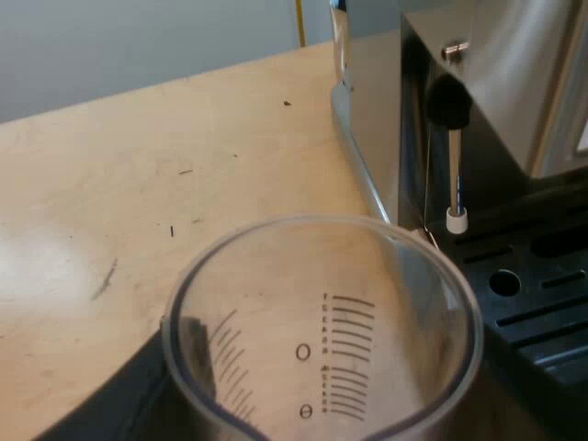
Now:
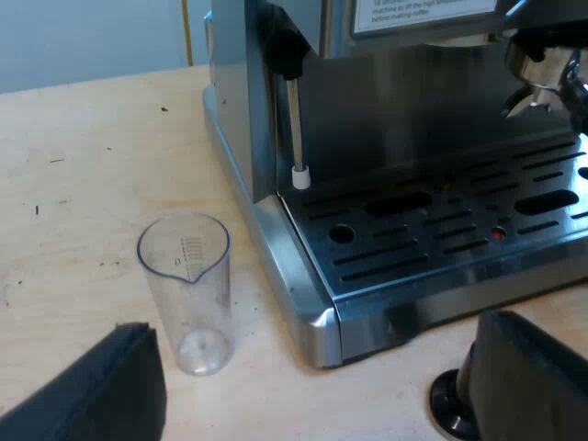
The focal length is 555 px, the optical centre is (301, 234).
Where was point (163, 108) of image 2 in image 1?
[285, 102]
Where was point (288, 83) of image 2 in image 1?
[451, 132]
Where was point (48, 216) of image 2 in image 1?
[183, 238]
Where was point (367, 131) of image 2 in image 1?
hidden
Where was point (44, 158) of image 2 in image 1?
[173, 169]
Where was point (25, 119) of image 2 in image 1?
[150, 123]
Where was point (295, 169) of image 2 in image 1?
[450, 212]
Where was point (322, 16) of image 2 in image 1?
[539, 138]
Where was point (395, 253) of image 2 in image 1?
[571, 310]
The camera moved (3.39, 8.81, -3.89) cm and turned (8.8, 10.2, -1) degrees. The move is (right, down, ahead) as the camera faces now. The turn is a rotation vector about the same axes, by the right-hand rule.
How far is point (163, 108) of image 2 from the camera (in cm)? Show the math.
In image 1: (285, 102)
Lens distortion: small
With the camera's turn undone = (285, 102) rotated by (-8.8, -10.2, 1) degrees = (188, 187)
Parallax in y = 187 - 108 = 79 px
Pixels from centre = 187 - 234 = -47 px
Depth = (focal length * move down - pixels from centre * move ahead) / parallax = (555 * 8.81 - (-47) * (-3.89)) / 79 = (4889.55 - 182.83) / 79 = 4706.72 / 79 = 59.6 cm
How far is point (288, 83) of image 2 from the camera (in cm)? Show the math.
In image 1: (451, 132)
Lens distortion: small
With the camera's turn undone = (451, 132) rotated by (-8.8, -10.2, 1) degrees = (348, 222)
Parallax in y = 222 - 83 = 139 px
Pixels from centre = 222 - 234 = -12 px
Depth = (focal length * move down - pixels from centre * move ahead) / parallax = (555 * 8.81 - (-12) * (-3.89)) / 139 = (4889.55 - 46.68) / 139 = 4842.87 / 139 = 34.8 cm
